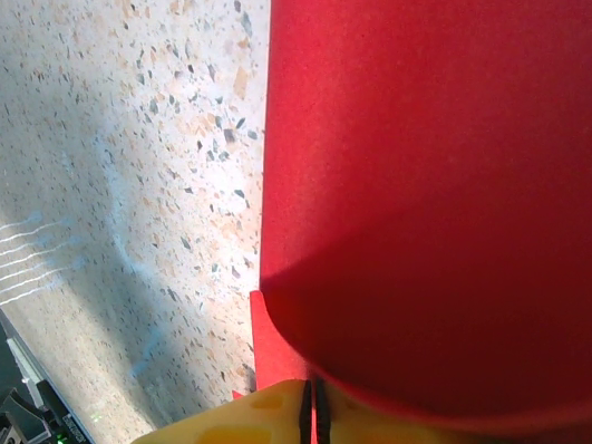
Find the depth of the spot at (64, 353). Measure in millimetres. About 333mm.
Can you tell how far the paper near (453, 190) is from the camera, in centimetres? That's 5.5cm.
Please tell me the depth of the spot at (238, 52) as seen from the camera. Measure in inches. The camera is 3.0in from the spot at (238, 52).
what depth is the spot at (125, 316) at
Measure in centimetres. About 18.0cm from the camera.
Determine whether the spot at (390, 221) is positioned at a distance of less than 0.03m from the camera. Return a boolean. false
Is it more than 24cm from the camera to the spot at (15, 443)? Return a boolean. false
